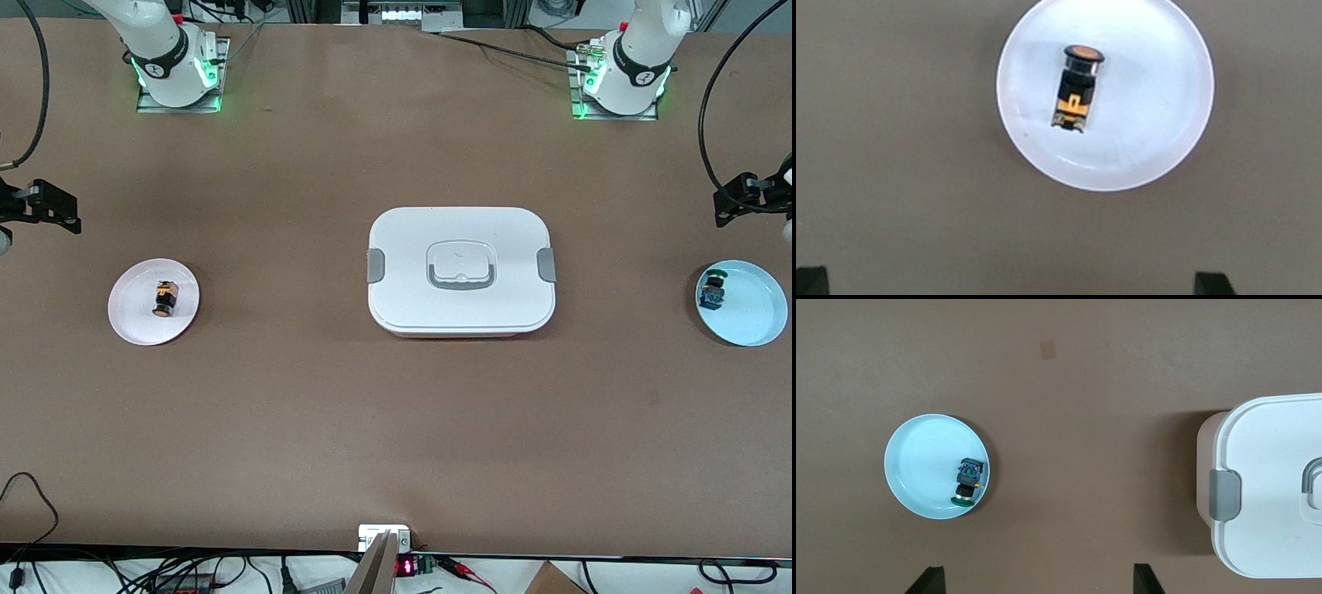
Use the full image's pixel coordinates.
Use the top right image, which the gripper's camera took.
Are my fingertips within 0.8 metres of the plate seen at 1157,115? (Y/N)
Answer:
Y
